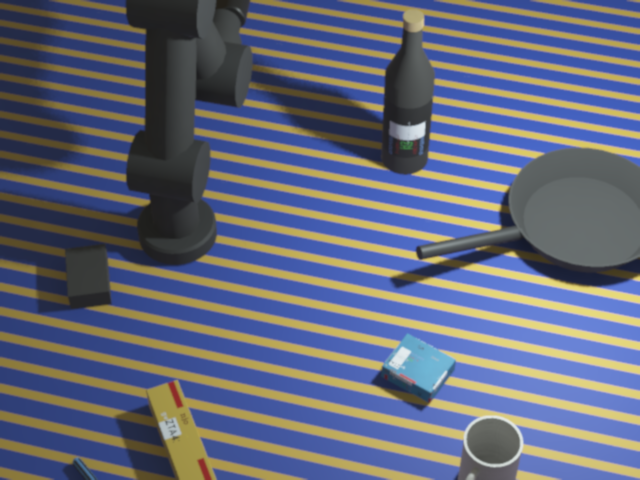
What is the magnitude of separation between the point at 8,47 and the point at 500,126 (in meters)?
0.86

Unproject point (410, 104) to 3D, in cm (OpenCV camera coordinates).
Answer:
(13.7, -20.5, 208.7)

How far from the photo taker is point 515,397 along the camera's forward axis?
1.94 metres

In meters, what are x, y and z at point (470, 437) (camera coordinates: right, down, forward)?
(0.198, 0.260, 1.822)

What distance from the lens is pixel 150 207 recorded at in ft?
6.96

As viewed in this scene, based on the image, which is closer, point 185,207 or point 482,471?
point 482,471

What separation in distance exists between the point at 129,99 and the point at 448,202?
22.45 inches

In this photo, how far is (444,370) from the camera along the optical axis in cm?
193.9

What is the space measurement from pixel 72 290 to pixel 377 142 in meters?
0.56

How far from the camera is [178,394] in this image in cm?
190.4

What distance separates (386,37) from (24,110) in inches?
24.95

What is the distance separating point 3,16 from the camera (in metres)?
2.45

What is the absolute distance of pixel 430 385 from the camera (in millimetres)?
1924

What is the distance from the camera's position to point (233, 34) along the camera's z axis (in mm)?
2034

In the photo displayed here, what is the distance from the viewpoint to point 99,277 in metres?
2.04

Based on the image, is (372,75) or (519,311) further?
(372,75)
